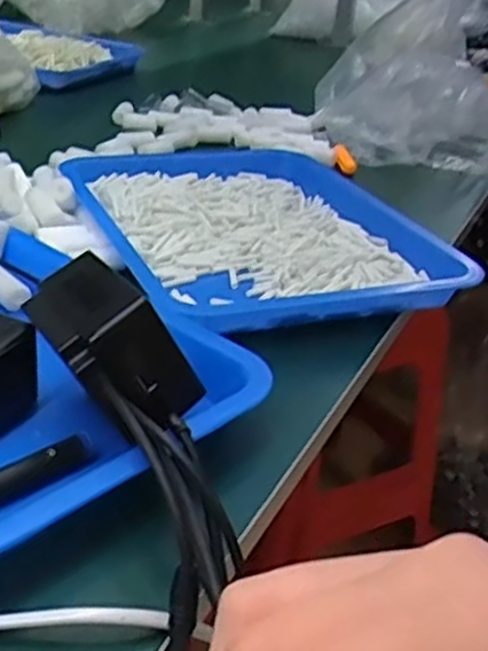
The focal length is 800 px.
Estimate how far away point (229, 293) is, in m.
0.655
